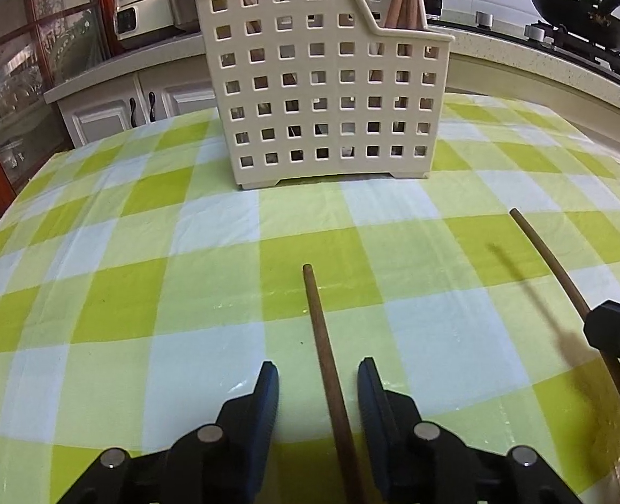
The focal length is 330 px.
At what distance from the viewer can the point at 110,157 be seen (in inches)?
12.84

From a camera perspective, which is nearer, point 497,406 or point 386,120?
point 497,406

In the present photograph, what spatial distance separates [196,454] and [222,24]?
0.196 m

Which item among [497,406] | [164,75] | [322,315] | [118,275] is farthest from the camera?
[164,75]

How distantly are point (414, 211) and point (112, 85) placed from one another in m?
0.796

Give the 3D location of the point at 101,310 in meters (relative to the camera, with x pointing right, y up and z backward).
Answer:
(-0.120, -0.030, -0.161)

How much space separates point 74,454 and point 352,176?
0.791ft

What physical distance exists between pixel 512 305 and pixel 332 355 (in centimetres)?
9.6

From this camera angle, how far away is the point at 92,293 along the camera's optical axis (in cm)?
17.2

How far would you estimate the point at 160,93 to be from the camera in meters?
0.631

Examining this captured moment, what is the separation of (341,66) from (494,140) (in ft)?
0.675

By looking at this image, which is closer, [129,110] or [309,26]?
[309,26]

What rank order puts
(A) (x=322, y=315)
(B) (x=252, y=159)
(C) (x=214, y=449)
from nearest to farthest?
(C) (x=214, y=449)
(A) (x=322, y=315)
(B) (x=252, y=159)

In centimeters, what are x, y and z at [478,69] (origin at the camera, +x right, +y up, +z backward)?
(26.1, 29.9, -41.7)

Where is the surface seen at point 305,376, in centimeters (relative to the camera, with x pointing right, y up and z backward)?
(-0.2, -5.0, -12.8)

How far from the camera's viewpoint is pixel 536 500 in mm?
43

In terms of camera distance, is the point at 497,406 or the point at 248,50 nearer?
the point at 497,406

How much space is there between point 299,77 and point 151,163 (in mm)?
188

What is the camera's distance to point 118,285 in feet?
0.571

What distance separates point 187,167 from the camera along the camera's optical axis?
0.272 metres

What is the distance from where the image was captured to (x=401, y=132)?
0.672 ft

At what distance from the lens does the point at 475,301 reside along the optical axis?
148mm

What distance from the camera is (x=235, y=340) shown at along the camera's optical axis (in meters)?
0.143
